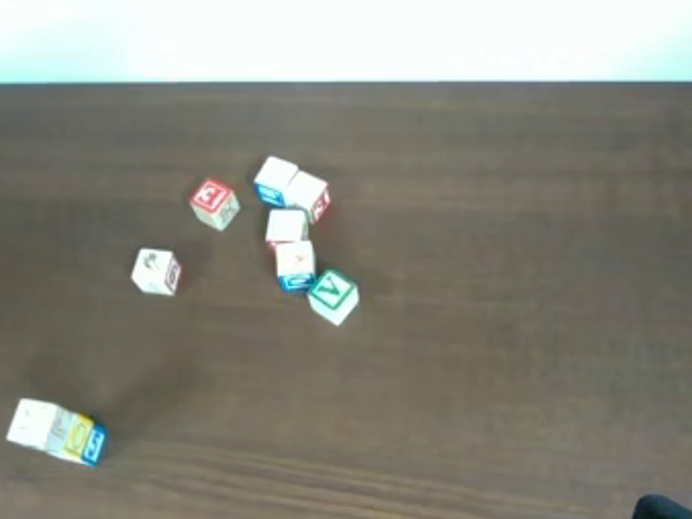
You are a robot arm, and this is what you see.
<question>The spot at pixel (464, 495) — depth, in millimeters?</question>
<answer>around 494 millimeters</answer>
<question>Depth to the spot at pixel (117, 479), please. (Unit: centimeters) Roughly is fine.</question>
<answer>around 52 centimeters</answer>
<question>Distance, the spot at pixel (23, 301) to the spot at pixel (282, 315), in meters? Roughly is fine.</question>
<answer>around 0.25 meters</answer>
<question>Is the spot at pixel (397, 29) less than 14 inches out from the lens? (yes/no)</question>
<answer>no</answer>
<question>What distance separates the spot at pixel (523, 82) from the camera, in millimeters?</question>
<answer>around 672 millimeters</answer>
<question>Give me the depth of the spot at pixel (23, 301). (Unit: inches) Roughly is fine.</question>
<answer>around 24 inches</answer>
